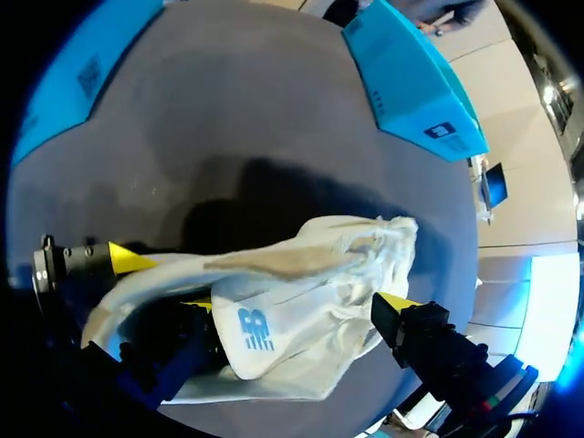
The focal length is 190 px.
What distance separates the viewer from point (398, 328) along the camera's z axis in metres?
0.08

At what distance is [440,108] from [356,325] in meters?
0.29

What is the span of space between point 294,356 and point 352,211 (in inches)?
6.81

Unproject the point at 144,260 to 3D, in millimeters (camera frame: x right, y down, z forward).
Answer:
(-106, 24, 93)

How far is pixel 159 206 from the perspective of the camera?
0.427 ft

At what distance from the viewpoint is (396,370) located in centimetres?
26.6

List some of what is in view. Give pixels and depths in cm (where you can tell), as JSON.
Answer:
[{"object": "blue logo", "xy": [251, 332], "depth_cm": 7.9}, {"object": "shoe", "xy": [311, 265]}]

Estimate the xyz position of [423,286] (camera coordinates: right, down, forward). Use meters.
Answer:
(0.226, 0.117, 0.302)

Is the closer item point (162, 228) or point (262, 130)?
point (162, 228)

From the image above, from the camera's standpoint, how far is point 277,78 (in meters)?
0.19

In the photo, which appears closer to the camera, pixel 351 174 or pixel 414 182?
pixel 351 174

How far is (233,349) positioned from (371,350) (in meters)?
0.25

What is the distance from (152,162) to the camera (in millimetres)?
127

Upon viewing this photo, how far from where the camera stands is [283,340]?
8.6 cm

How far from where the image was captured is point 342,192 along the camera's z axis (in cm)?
21.9

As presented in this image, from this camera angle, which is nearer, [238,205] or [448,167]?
[238,205]

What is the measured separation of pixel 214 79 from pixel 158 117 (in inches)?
3.01

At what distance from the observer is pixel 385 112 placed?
0.800 feet
